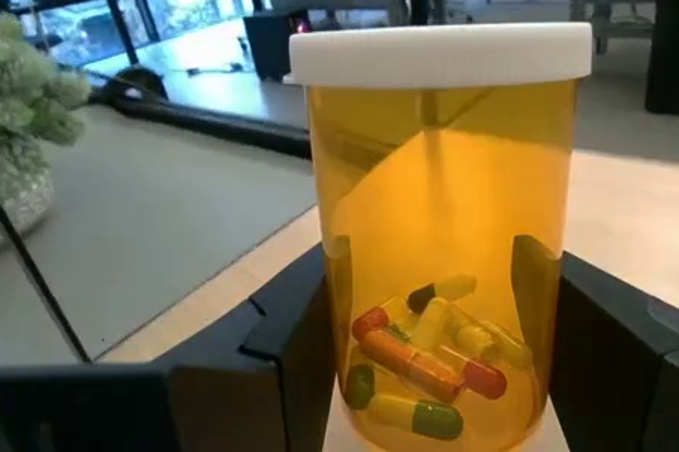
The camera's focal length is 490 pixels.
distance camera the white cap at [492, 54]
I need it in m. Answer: Around 0.054m.
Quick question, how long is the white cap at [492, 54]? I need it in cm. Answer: Around 3.9cm.
